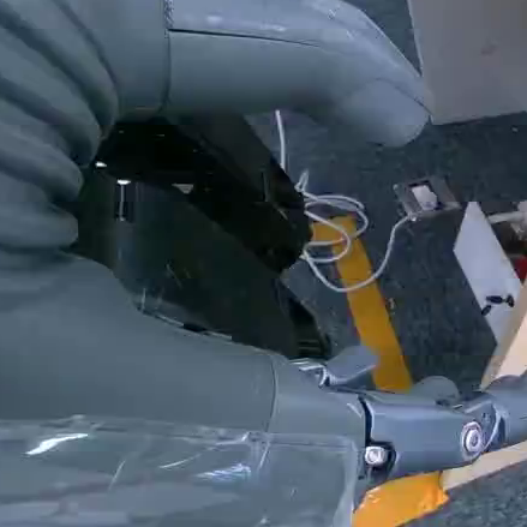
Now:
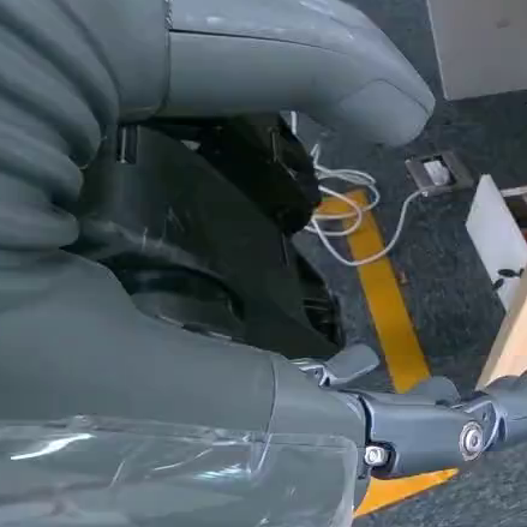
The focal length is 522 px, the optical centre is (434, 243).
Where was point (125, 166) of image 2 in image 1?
[124, 223]
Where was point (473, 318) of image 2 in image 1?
[462, 344]
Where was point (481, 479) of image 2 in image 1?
[472, 506]
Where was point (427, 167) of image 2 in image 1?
[415, 192]
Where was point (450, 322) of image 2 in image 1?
[439, 348]
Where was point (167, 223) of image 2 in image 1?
[165, 281]
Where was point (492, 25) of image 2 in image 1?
[478, 53]
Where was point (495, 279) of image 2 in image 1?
[483, 305]
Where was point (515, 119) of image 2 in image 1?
[501, 143]
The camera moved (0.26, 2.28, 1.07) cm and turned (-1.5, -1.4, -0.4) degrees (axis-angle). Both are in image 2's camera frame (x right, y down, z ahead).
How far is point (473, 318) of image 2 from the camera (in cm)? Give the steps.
Match in image 1: (462, 344)
Lens distortion: small
With the camera's turn undone = (462, 344) rotated by (1.5, 1.4, 0.4) degrees = (474, 330)
Parallax in y = 330 - 318 = 12 px
Pixels from centre = 330 - 243 = 87 px
Depth = (focal length × move down - pixels from centre × move ahead) / parallax = (522 × 2.28 - 87 × 1.07) / 12 = (1190.16 - 93.09) / 12 = 1097.07 / 12 = 91.4 cm
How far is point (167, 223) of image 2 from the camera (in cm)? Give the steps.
Match in image 1: (165, 281)
Lens distortion: small
With the camera's turn undone = (165, 281) rotated by (1.5, 1.4, 0.4) degrees = (181, 265)
Parallax in y = 265 - 223 = 42 px
Pixels from centre = 265 - 243 = 22 px
Depth = (focal length × move down - pixels from centre × move ahead) / parallax = (522 × 2.28 - 22 × 1.07) / 42 = (1190.16 - 23.54) / 42 = 1166.62 / 42 = 27.8 cm
